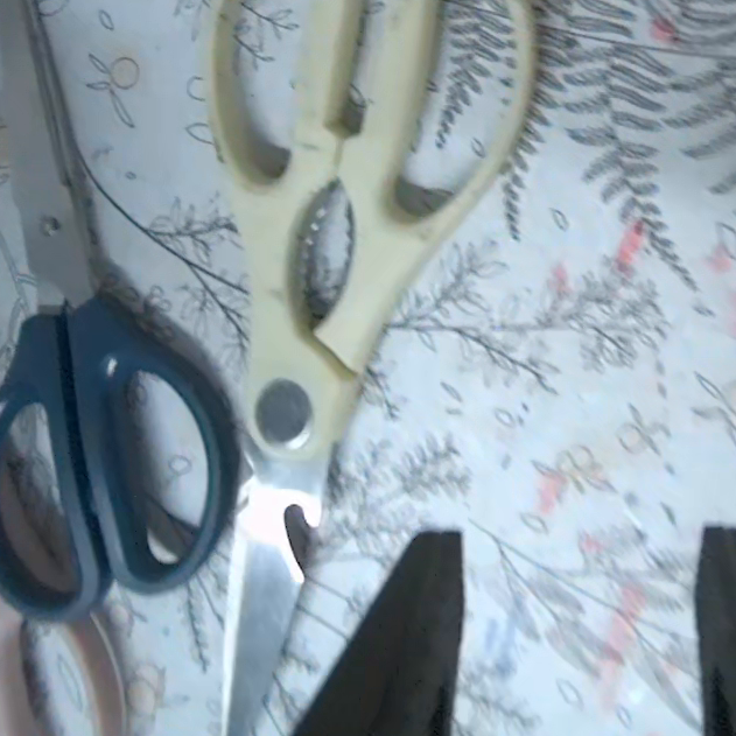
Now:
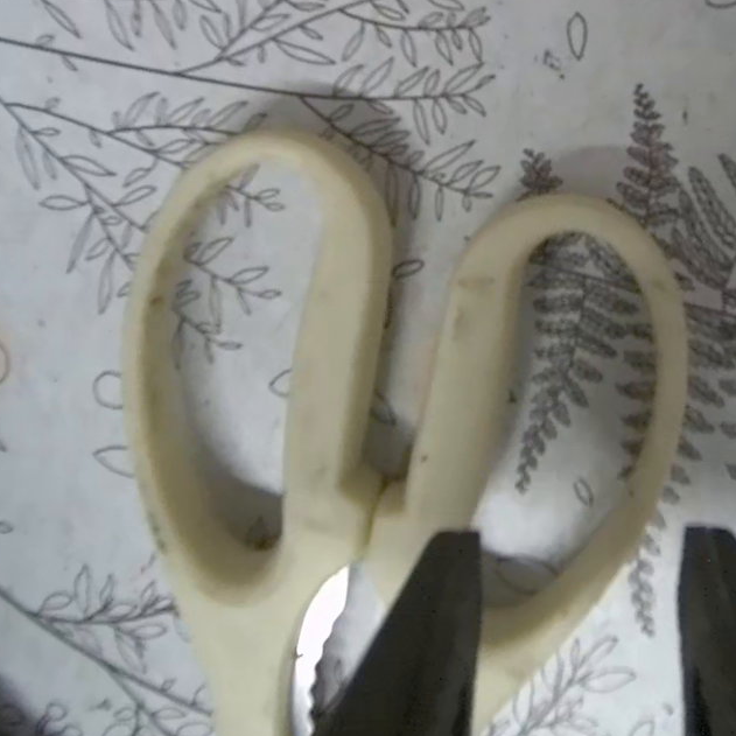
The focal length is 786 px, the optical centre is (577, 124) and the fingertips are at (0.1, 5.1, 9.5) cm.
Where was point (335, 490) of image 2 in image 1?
[322, 127]
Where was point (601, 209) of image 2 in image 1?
out of view
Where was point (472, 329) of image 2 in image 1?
[402, 22]
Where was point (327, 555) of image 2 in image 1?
[317, 166]
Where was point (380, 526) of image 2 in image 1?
[347, 146]
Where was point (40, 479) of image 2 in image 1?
[153, 146]
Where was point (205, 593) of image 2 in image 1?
[245, 189]
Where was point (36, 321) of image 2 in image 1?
[155, 47]
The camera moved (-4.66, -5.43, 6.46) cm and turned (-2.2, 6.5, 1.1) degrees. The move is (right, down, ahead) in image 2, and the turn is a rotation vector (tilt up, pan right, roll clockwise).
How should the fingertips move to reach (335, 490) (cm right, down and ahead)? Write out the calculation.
Match in image 1: (322, 127)
Lens distortion: small
With the camera's turn undone = (322, 127) rotated by (2.2, -6.5, -1.1) degrees = (219, 102)
Shift in y = 102 - 490 = -388 px
Pixels from centre = 102 - 124 = -22 px
Depth = (focal length * move down - pixels from centre * move ahead) / shift = (786 * (-5.43) - (-22) * 6.46) / (-388) = (-4267.98 - (-142.12)) / (-388) = -4125.86 / (-388) = 10.6 cm
Right of the camera: about -3.3 cm
Down from the camera: about 4.6 cm
From the fingertips = (right, down, depth) - fingertips = (-3.3, 4.6, 10.6) - (0.1, 5.1, 9.5) = (-3.4, -0.5, 1.1) cm
Between the fingers? maybe
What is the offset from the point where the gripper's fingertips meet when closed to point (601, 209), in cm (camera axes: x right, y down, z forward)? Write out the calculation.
Match in image 1: out of view, so can't triangulate
Estimated depth: about 11.4 cm
Right of the camera = (x - centre x) * depth / focal length = (601 - 577) * 11.4 / 786 = 0.3 cm
Down from the camera = (y - centre y) * depth / focal length = (209 - 124) * 11.4 / 786 = 1.2 cm
From the fingertips = (right, down, depth) - fingertips = (0.3, 1.2, 11.4) - (0.1, 5.1, 9.5) = (0.2, -3.9, 1.9) cm
Between the fingers? no
